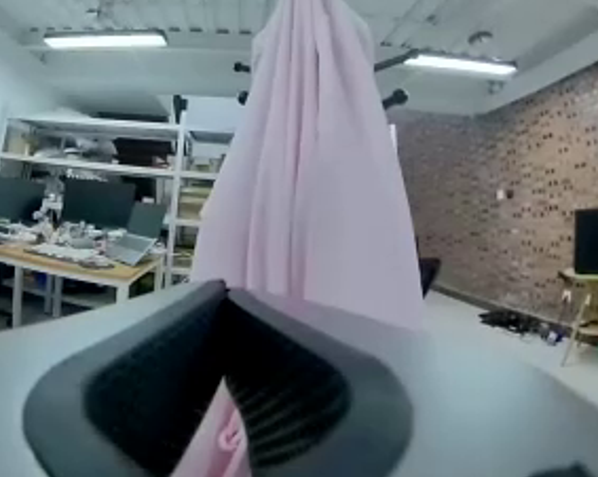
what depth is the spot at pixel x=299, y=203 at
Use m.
0.272
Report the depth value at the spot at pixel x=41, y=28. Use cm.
211.7
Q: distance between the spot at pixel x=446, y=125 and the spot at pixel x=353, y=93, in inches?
200.5
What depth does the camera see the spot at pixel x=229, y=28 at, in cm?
250.7
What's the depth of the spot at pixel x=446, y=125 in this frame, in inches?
181.3
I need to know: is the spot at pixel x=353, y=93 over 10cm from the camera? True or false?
True.
